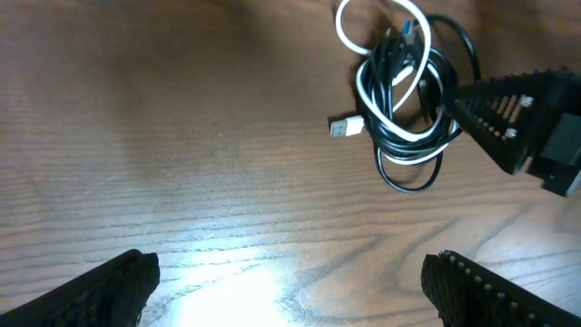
The z-distance from the camera to the spot at pixel (251, 227) is 218 mm.
Straight-line distance, the spot at pixel (109, 255) to the spot at pixel (245, 148): 112 mm.
The distance of the spot at pixel (367, 180) from the spot at pixel (192, 217) is about 142 mm.
Looking through the camera, the spot at pixel (192, 217) is about 203 mm away.
